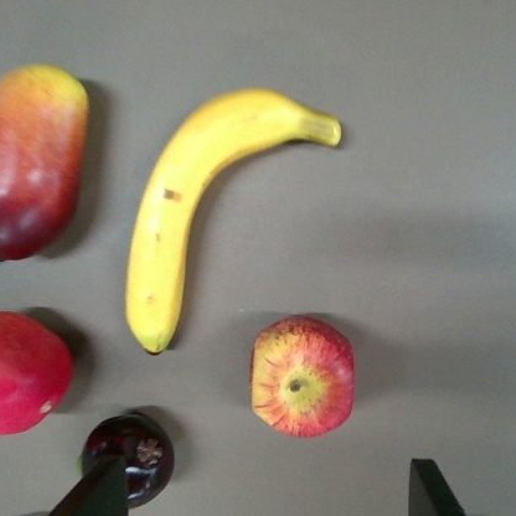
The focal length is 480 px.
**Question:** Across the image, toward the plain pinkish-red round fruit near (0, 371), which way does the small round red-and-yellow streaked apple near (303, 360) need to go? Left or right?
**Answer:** left

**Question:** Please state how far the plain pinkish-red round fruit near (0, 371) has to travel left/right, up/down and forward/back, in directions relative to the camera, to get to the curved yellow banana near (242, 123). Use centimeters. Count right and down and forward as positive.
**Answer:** [+14.4, -14.7, +0.1]

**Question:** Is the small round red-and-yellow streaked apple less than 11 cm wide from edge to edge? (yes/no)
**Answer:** Yes

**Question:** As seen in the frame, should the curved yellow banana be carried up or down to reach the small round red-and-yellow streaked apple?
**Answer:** down

